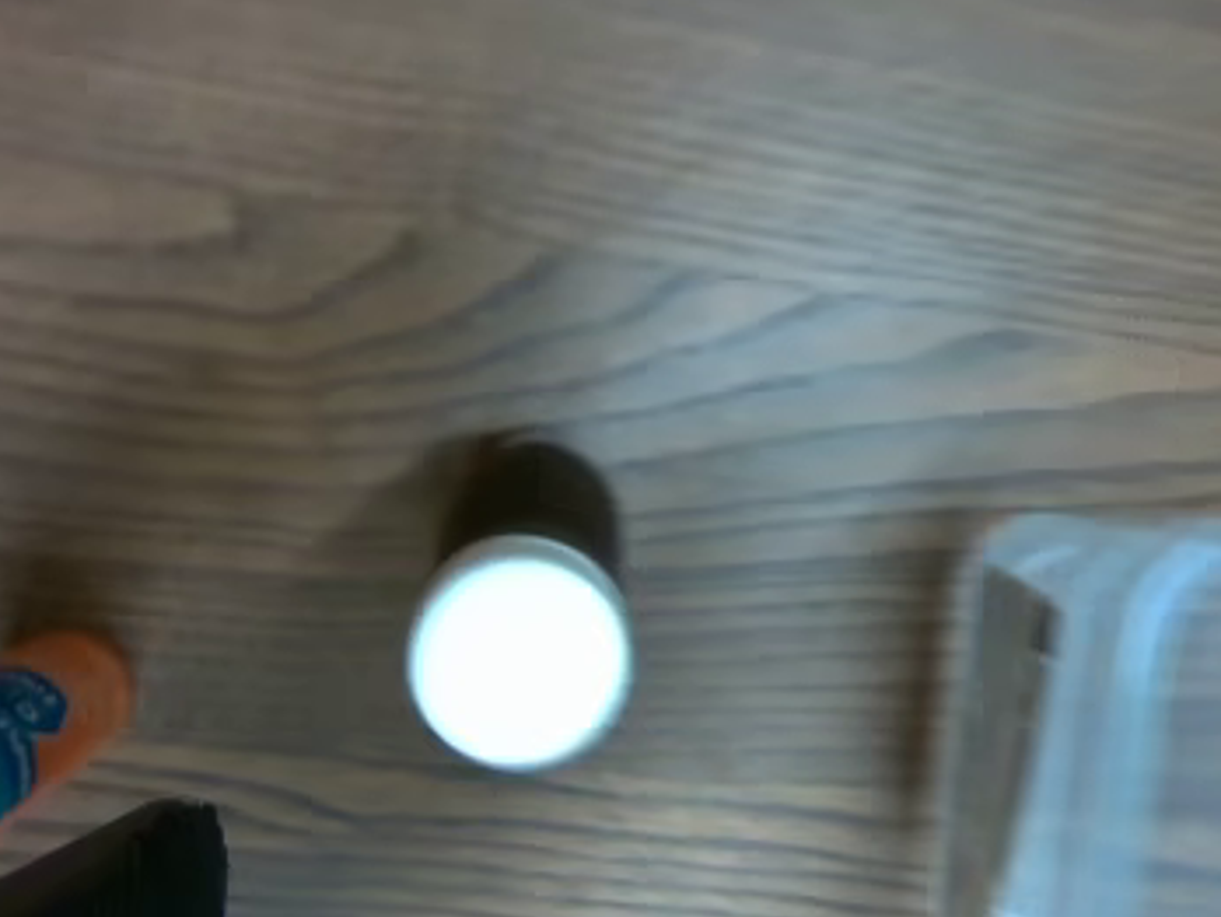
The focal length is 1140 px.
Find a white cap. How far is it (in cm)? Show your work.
Pixel: (523, 649)
Opposite edges: (521, 537), (521, 768)
Span in pixels = 768 − 537 = 231 px
Physical span ≈ 3.1 cm
Distance from the camera = focal length × physical span ÷ span in pixels = 1140 × 3.1 ÷ 231 = 15.3 cm
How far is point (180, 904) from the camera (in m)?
0.089
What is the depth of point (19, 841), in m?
0.245
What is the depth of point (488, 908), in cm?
26.4
